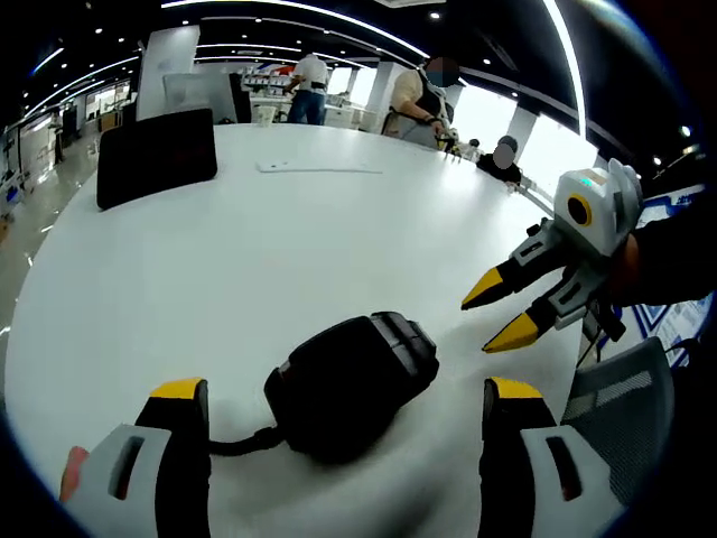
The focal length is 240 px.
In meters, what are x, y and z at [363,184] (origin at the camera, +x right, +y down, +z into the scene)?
(0.020, -0.183, 0.468)

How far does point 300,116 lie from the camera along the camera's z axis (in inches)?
87.28

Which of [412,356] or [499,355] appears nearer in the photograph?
[412,356]

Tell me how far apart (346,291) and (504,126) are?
19.500 feet

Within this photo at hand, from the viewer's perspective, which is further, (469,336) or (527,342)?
(469,336)

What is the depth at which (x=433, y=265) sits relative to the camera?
309mm

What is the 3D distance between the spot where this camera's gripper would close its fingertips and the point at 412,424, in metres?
0.075

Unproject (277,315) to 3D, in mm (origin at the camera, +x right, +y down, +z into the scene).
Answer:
(-65, 36, 190)

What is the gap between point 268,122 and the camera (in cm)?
73.4

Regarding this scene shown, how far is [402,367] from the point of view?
0.277ft

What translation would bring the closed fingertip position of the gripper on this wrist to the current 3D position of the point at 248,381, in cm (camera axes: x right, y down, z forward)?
(-7.7, 1.7, 2.5)

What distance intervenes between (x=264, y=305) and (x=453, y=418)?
188 millimetres

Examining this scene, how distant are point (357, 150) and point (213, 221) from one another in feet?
1.932

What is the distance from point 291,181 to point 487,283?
0.356 metres

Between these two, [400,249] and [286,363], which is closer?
[286,363]

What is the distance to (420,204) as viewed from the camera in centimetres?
47.2

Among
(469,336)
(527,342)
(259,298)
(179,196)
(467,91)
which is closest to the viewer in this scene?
(527,342)

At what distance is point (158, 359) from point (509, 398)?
0.220 m

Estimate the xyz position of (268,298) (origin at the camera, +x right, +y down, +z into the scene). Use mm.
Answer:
(-76, 23, 200)

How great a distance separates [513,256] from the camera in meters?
0.193

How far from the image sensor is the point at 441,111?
1240mm

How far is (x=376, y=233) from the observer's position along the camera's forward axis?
329 millimetres

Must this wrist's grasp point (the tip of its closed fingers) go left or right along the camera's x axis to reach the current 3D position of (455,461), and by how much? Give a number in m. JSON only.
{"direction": "right", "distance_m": 0.075}

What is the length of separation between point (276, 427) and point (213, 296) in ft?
0.412

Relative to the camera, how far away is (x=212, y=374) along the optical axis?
0.135 metres

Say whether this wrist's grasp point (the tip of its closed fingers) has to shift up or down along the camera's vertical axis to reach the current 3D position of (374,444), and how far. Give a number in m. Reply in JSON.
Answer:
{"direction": "down", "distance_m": 0.059}

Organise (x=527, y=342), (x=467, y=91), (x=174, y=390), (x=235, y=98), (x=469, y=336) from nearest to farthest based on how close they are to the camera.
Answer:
1. (x=174, y=390)
2. (x=527, y=342)
3. (x=469, y=336)
4. (x=235, y=98)
5. (x=467, y=91)
